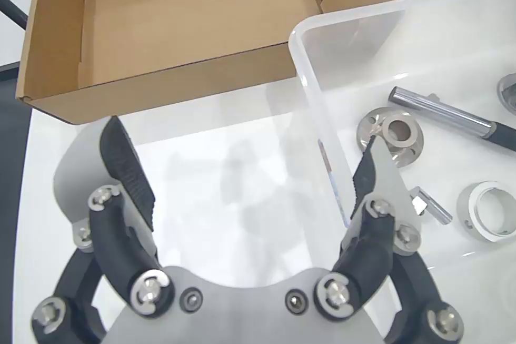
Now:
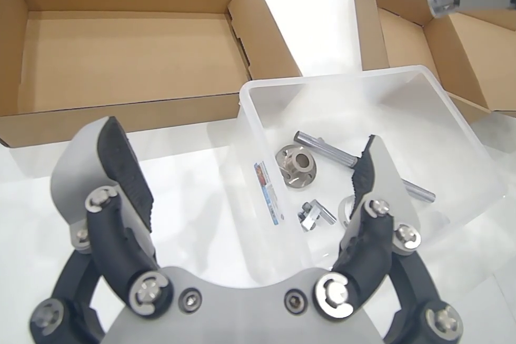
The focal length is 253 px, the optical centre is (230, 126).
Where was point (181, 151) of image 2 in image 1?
[234, 121]
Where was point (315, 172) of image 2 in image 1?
[421, 146]
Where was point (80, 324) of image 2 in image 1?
on the gripper
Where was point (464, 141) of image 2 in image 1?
out of view
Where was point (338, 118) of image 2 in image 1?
[468, 62]
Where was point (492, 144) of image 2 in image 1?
out of view
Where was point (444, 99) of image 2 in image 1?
out of view
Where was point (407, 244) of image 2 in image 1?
on the gripper
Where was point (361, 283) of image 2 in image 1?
on the gripper
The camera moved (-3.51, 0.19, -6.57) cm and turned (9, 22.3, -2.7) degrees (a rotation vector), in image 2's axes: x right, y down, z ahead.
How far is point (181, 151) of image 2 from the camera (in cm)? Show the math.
In image 1: (234, 121)
Lens distortion: small
Without the rotation = (234, 121) rotated by (-9, -22.3, 2.7) degrees = (129, 160)
Shift in x = 129 - 181 = -52 px
Pixels from centre = 129 - 230 = -101 px
Depth = (focal length · move right - pixels from centre · move ahead) / shift = (253 · (-3.51) - (-101) · (-6.57)) / (-52) = (-888.03 - 663.57) / (-52) = -1551.6 / (-52) = 29.8 cm
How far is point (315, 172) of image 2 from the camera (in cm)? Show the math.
In image 1: (421, 146)
Lens distortion: too large to triangulate
Estimated depth ≈ 32.2 cm
